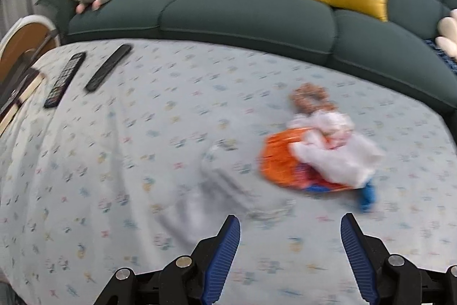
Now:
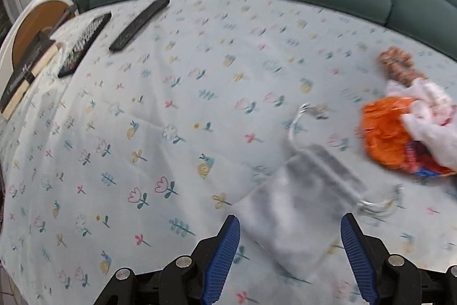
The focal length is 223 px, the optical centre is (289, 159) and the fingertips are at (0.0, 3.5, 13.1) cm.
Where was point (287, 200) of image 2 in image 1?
[199, 208]
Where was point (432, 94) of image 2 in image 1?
[330, 122]
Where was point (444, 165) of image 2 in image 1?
[334, 182]
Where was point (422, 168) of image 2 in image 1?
[313, 185]
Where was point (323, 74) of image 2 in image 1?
[239, 113]
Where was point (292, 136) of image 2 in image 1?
[206, 163]
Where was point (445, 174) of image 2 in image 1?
[339, 189]
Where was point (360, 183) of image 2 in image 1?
[253, 196]
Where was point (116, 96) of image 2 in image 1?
[90, 131]
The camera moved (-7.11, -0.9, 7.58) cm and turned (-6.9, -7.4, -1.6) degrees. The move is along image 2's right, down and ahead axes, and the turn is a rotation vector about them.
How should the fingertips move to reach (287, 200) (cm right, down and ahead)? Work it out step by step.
Match in image 1: (199, 208)
Lens distortion: too large to triangulate
Depth ≈ 17.8 cm
Right of the camera = (x − centre x) × depth / focal length = (287 − 289) × 17.8 / 223 = -0.2 cm
Down from the camera = (y − centre y) × depth / focal length = (200 − 159) × 17.8 / 223 = 3.3 cm
From the fingertips = (right, down, depth) − fingertips = (-0.2, 3.3, 17.8) − (0.0, 3.5, 13.1) = (-0.2, -0.2, 4.7) cm
Between the fingers? no
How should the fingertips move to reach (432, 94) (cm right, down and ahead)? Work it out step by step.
Match in image 1: (330, 122)
Lens distortion: too large to triangulate
Depth ≈ 21.8 cm
Right of the camera ≈ 17.1 cm
Down from the camera ≈ -7.8 cm
From the fingertips = (right, down, depth) − fingertips = (17.1, -7.8, 21.8) − (0.0, 3.5, 13.1) = (17.1, -11.3, 8.7) cm
Between the fingers? no
